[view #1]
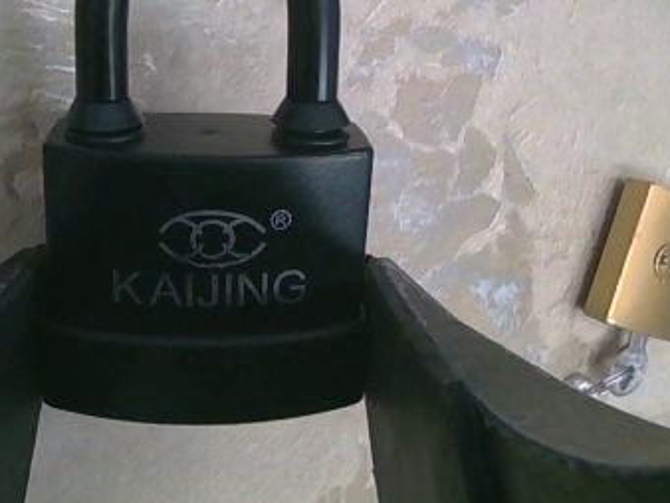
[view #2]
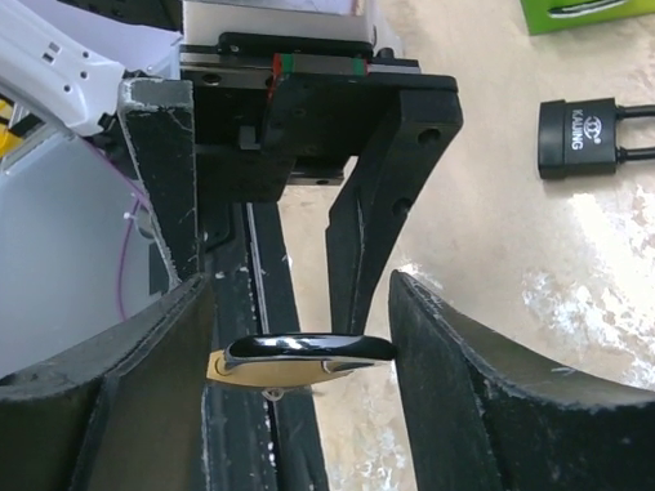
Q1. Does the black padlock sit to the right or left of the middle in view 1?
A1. Left.

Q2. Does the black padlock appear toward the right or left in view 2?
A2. Right.

